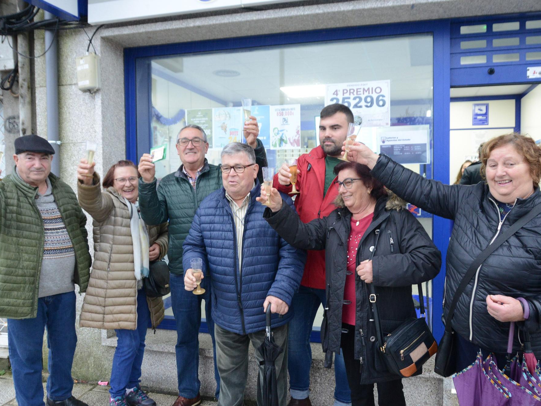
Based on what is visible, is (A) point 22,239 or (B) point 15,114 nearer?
(A) point 22,239

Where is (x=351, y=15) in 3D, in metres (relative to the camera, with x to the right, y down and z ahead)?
(0.65, -1.50, 3.17)

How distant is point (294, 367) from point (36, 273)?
1.89 m

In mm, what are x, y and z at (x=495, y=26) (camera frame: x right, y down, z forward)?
(1814, -1425, 3169)

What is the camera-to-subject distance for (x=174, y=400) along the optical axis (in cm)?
346

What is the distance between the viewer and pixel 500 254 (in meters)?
1.79

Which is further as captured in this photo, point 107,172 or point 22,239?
point 107,172

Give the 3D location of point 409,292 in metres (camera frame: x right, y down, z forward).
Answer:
(0.77, 0.50, 2.18)

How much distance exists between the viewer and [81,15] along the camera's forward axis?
3677 millimetres

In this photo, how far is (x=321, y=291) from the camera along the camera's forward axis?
2.69m

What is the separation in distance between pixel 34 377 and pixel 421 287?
106 inches

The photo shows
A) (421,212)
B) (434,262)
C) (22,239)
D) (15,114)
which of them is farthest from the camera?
(15,114)

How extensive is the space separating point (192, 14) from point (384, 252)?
2625 mm

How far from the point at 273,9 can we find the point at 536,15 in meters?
2.06

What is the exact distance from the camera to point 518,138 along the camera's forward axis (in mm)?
1849

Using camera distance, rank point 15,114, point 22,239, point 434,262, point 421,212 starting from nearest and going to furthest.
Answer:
1. point 434,262
2. point 22,239
3. point 421,212
4. point 15,114

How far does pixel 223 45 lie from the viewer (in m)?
3.77

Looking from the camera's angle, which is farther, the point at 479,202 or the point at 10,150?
the point at 10,150

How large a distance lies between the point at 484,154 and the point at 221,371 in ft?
6.47

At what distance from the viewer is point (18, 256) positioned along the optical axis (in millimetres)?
2711

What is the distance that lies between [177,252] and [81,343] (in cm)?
170

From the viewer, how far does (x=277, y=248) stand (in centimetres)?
245

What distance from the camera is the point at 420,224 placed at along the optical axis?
7.20 feet
